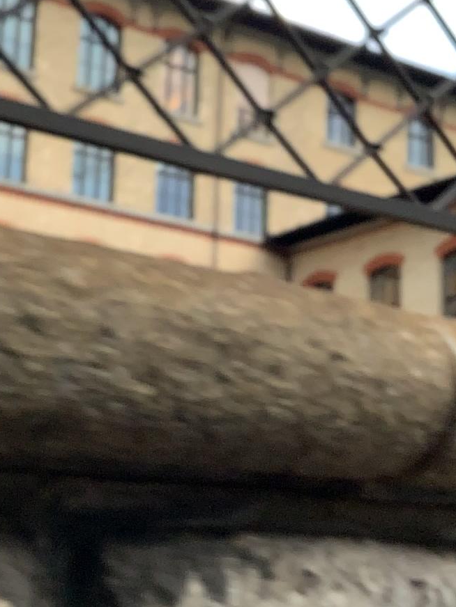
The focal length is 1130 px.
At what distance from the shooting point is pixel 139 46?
1.27 m

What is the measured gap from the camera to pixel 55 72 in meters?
1.20

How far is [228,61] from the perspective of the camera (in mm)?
1335

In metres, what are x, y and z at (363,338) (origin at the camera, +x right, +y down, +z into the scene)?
(0.13, 0.03, 1.13)

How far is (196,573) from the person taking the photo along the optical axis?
1.10 m

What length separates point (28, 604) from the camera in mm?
1055

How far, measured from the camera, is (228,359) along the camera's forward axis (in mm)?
1025

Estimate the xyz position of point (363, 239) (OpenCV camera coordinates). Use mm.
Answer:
(174, -82, 1456)

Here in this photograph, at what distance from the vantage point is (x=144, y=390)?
980 millimetres

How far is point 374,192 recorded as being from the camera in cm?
145

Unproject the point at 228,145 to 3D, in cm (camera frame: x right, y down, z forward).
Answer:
(0, -19, 132)

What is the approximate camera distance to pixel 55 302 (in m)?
0.93
